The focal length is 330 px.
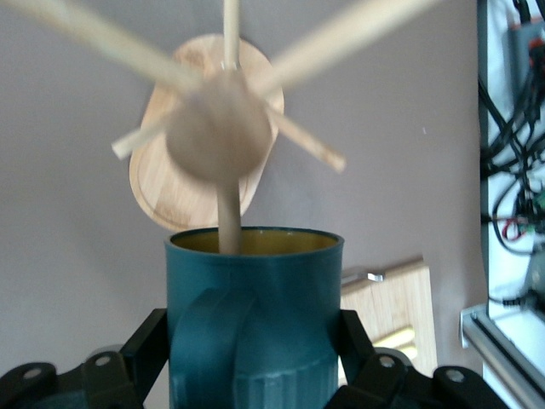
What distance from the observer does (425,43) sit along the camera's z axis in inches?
13.52

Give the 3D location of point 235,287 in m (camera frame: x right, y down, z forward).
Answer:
(-0.013, 0.026, 0.107)

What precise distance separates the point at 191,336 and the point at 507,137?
40.5cm

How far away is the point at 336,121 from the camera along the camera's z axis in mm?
367

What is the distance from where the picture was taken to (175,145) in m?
0.074

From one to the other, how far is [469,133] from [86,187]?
44.8 centimetres

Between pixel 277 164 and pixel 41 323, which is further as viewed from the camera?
pixel 41 323

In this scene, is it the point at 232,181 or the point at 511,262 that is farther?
the point at 511,262

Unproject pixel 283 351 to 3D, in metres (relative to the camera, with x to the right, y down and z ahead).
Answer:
(0.003, 0.048, 0.110)

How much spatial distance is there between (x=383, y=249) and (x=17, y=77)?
1.487 ft

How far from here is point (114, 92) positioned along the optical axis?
0.328 meters

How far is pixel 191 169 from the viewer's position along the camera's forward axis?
3.00 inches

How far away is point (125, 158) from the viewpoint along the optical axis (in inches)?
14.05

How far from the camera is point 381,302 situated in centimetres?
46.7

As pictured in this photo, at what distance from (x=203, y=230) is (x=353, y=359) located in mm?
84

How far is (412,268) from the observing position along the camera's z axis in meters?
0.455

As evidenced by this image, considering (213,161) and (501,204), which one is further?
(501,204)

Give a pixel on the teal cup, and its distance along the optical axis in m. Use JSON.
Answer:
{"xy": [253, 324], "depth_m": 0.106}

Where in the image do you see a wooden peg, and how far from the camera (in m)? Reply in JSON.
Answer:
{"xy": [227, 214], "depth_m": 0.115}
